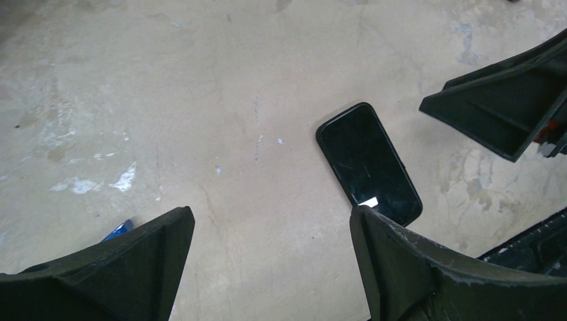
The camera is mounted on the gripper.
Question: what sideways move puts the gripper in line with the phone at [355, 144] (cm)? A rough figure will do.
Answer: 8 centimetres right

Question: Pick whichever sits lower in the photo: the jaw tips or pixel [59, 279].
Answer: pixel [59, 279]

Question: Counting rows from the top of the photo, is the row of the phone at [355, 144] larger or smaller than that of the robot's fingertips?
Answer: smaller

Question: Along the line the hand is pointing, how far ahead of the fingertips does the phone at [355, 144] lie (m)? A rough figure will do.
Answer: 0.15 metres

